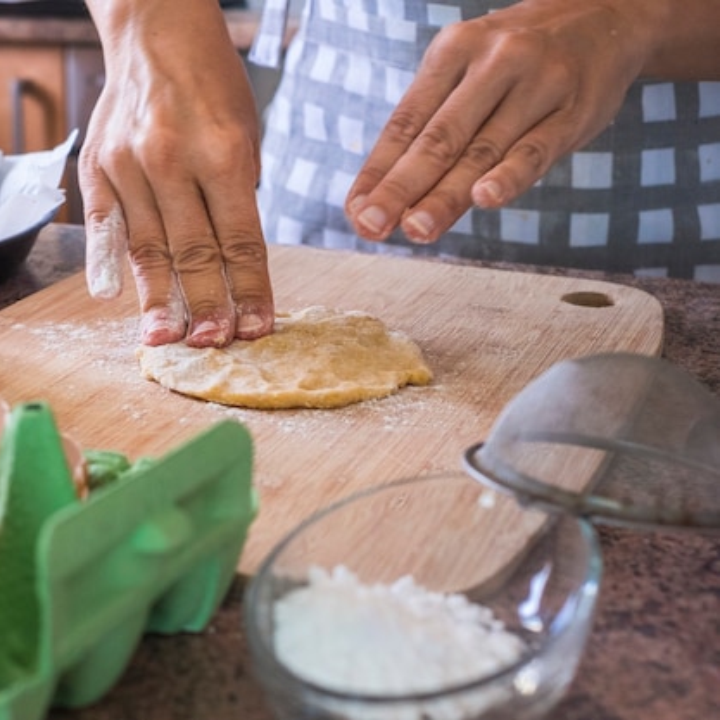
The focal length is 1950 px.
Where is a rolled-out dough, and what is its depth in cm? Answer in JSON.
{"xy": [294, 365], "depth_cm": 72.5}
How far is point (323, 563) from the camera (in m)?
0.537
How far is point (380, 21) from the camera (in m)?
0.962
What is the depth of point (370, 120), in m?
0.972
